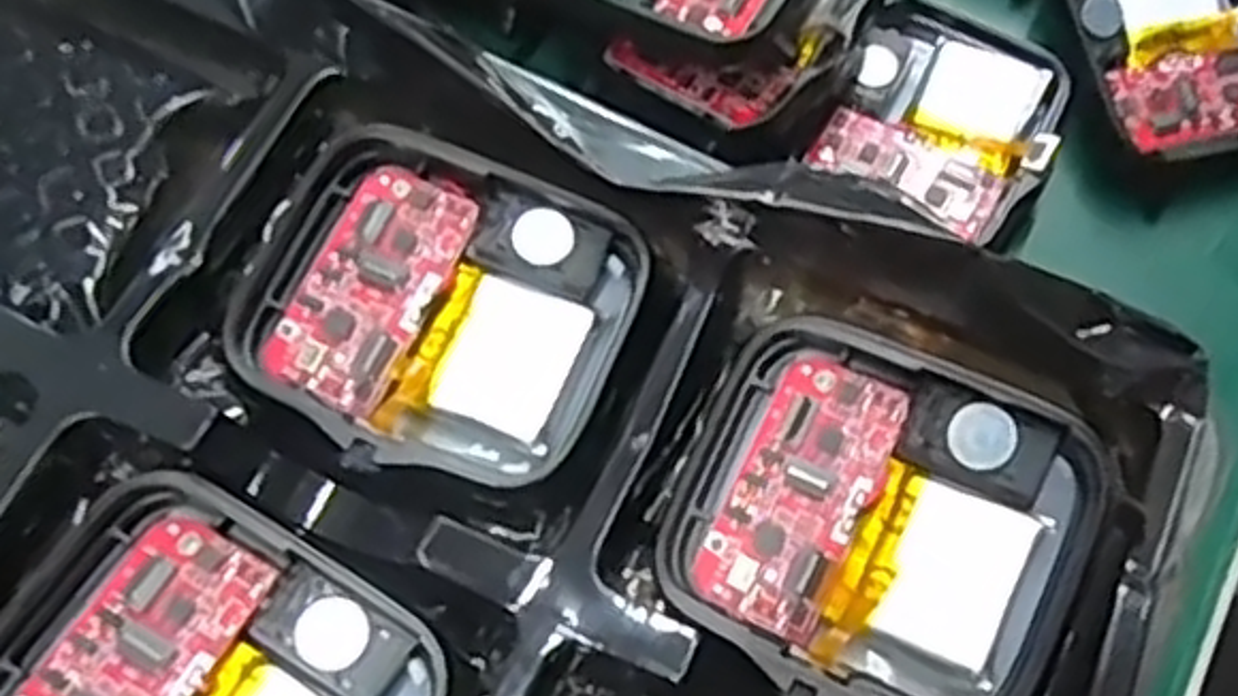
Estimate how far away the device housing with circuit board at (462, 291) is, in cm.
14.4
